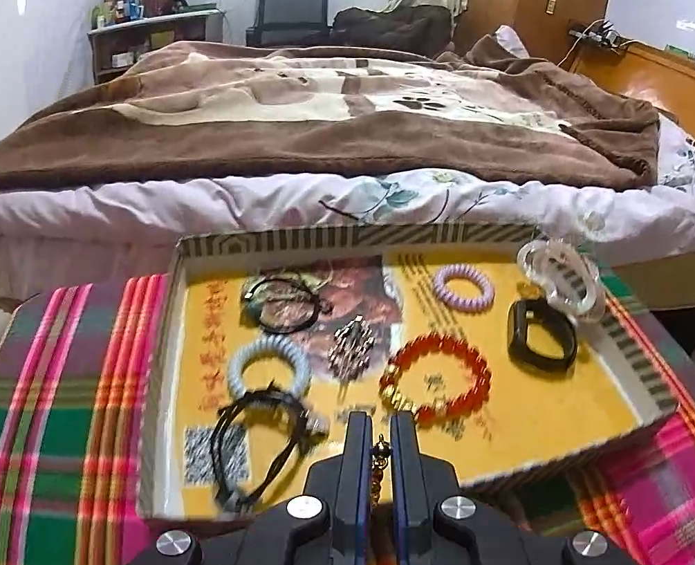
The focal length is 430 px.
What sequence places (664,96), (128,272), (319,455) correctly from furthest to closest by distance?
1. (664,96)
2. (128,272)
3. (319,455)

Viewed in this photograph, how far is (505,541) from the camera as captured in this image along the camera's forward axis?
59 mm

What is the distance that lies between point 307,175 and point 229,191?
117mm

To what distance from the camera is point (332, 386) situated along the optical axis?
259mm

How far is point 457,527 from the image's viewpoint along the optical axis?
0.065 metres

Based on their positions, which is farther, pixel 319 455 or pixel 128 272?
pixel 128 272

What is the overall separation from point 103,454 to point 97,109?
734 millimetres

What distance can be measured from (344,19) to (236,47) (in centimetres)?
82.0

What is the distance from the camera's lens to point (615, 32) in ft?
4.780

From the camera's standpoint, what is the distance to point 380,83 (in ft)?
3.969

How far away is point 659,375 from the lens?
232 mm

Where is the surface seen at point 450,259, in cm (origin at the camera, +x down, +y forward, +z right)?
(-2.1, 37.8, 9.3)

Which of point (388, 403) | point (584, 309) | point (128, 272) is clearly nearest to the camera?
point (388, 403)

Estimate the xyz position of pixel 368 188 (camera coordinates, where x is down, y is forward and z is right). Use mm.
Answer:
(-137, 609, 29)

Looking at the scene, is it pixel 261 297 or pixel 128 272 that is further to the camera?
pixel 128 272

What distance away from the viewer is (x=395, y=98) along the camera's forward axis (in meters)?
1.081

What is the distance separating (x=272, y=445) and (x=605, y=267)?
38.4 cm

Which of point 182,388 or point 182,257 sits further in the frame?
point 182,257

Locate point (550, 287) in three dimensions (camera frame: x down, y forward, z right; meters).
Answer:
(0.002, 0.314, 0.162)

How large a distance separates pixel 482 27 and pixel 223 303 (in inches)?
94.16

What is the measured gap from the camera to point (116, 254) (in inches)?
22.58

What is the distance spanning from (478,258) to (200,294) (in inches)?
9.74

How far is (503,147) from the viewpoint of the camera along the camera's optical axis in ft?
2.817
